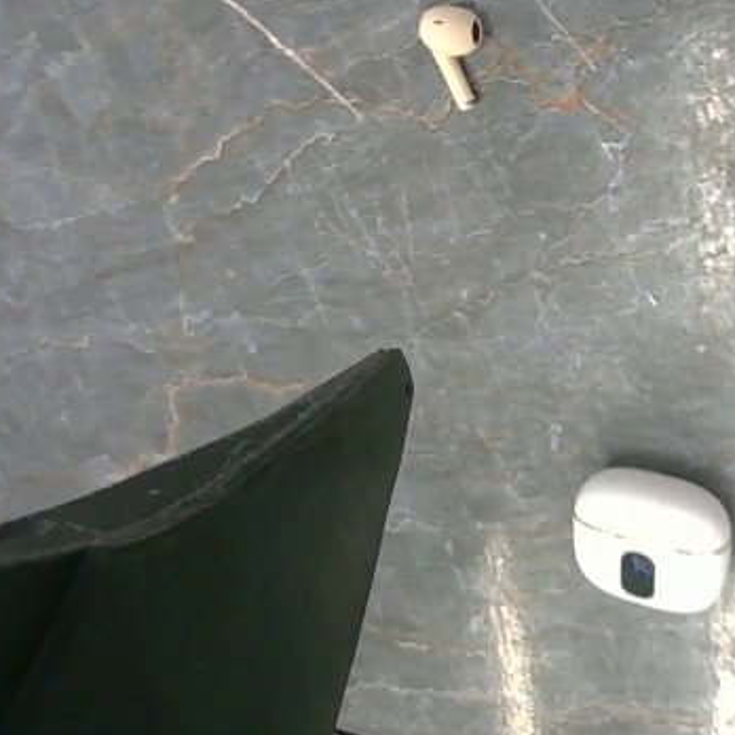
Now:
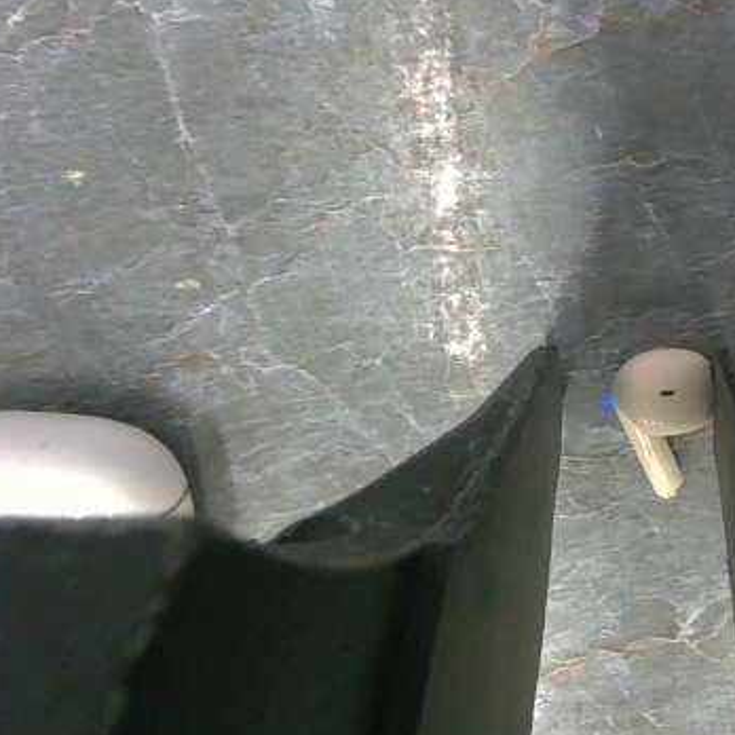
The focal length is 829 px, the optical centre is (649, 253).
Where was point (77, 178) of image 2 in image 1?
[702, 349]
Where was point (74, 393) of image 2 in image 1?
[669, 463]
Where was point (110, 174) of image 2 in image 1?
[721, 350]
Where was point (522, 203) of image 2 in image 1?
out of view
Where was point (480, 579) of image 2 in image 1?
on the gripper
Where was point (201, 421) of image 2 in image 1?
out of view
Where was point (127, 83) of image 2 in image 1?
out of view
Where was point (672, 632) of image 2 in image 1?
out of view
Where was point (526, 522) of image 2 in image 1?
on the gripper
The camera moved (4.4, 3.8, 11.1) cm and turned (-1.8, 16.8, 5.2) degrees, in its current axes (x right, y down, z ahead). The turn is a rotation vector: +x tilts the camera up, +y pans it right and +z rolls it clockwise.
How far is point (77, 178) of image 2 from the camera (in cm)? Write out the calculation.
In image 1: (702, 349)
Lens distortion: too large to triangulate
Depth by eye ≈ 14.5 cm
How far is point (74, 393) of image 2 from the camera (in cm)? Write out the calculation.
In image 1: (669, 463)
Lens distortion: too large to triangulate
Depth by eye ≈ 16.0 cm
